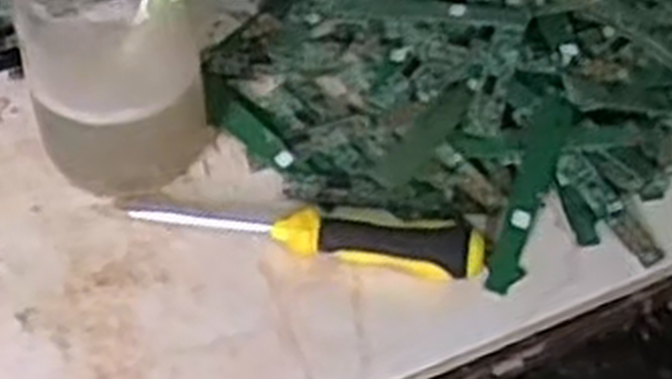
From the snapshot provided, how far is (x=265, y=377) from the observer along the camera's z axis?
1.573 ft

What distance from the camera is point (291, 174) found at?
53.8 centimetres

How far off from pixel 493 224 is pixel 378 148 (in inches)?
2.35

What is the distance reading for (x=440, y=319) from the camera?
1.636 ft

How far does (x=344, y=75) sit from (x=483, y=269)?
11.9 cm

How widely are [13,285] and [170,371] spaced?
0.076 meters

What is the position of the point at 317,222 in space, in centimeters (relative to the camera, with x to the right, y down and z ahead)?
(-0.8, 1.3, 50.7)

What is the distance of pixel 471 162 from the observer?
54.2 cm

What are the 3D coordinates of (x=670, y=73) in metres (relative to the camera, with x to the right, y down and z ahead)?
(0.146, -0.051, 0.558)

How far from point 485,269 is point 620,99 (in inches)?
4.09

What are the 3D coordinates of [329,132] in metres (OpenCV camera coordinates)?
(-0.003, -0.026, 0.554)

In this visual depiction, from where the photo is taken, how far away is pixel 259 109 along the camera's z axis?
560 millimetres

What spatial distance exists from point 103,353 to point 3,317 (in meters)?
0.043

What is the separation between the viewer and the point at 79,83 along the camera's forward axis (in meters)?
0.487

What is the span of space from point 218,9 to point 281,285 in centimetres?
16.9

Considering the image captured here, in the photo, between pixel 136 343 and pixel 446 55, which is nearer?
pixel 136 343

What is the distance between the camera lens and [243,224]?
1.721ft

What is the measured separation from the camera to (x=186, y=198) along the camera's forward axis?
0.535 m

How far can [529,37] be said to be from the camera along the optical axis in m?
0.558
